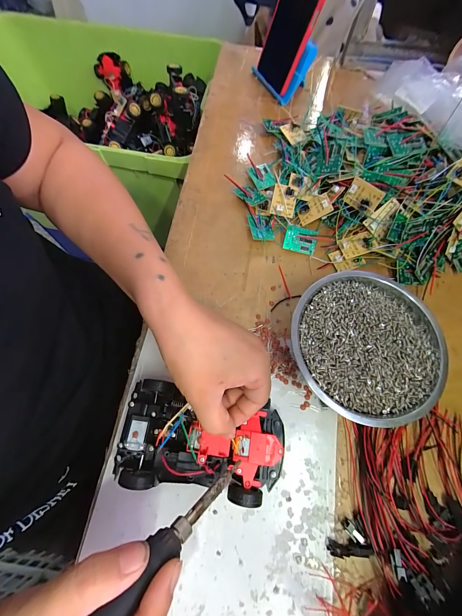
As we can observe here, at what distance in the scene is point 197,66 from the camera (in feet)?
2.059

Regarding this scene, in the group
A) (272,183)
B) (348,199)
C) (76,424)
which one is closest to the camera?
(76,424)

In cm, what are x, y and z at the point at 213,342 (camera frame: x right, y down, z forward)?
(-1.3, 2.5, 18.5)

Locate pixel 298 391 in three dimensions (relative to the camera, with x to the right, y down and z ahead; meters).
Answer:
(0.069, 0.086, 0.269)

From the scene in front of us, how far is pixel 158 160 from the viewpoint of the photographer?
0.464 metres

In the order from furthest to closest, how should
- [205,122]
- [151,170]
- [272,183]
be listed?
[151,170], [205,122], [272,183]

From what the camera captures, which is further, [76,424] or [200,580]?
[76,424]

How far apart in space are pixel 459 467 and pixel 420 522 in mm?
66

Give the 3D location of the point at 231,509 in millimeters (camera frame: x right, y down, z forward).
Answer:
(1, 179, 232)

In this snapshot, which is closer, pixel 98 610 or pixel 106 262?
pixel 98 610

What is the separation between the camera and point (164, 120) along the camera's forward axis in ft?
1.805

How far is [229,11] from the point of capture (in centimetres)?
73.3

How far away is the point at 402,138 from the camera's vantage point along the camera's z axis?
304 millimetres

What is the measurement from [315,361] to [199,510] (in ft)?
0.488

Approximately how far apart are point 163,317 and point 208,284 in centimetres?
12.9

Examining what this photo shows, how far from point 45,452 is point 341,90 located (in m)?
0.670

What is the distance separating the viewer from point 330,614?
210 mm

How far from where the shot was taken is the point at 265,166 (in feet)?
1.188

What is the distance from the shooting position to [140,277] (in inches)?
7.50

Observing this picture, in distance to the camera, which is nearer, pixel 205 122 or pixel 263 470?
pixel 263 470

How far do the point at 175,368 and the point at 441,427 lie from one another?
27.2 cm

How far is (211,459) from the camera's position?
8.44 inches

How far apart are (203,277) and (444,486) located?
316 millimetres
